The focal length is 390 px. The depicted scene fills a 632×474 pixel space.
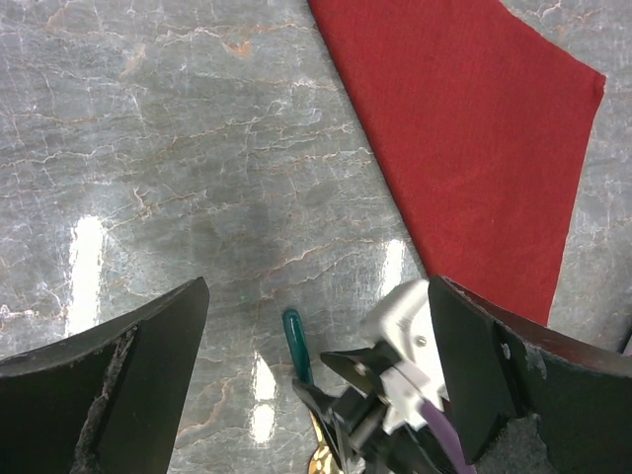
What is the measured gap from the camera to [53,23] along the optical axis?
25.0 centimetres

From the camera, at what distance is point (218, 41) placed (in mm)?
293

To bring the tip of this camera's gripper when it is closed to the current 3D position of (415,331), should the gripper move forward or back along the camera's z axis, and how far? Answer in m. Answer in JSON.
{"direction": "forward", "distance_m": 0.036}

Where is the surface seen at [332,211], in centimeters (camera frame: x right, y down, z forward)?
(1.0, -2.4, 34.5)

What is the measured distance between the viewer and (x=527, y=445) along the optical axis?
0.079m

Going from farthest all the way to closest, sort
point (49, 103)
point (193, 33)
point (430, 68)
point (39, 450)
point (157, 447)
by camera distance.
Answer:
point (430, 68), point (193, 33), point (49, 103), point (157, 447), point (39, 450)

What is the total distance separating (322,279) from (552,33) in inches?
15.66

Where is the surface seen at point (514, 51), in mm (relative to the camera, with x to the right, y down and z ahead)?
(212, -204, 420)

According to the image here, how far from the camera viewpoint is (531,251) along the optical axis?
1.490 ft

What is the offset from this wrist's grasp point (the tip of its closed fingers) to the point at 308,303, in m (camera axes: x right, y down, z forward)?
(-0.010, 0.039, 0.193)

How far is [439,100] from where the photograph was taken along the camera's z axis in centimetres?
38.2

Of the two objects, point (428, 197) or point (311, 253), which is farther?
point (428, 197)

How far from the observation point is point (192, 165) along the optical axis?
0.961ft

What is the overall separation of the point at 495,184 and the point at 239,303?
299 mm

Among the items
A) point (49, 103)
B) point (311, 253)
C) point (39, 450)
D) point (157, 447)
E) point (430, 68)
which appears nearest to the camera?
point (39, 450)

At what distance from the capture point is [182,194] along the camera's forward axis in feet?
0.956

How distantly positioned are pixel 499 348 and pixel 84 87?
293mm

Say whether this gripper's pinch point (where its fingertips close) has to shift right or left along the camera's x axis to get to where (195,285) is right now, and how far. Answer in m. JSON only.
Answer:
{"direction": "left", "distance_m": 0.043}

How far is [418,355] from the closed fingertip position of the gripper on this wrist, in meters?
0.070

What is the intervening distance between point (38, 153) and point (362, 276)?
0.879 ft

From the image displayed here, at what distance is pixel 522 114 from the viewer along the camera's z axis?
43.3 centimetres

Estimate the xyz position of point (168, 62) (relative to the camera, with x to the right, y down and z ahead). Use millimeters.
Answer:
(-112, -128, 280)

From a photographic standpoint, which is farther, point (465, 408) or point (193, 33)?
point (193, 33)

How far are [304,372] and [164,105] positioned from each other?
0.243 m

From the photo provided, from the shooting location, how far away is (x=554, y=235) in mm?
469

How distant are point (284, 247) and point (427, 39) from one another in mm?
243

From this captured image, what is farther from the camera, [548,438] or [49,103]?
[49,103]
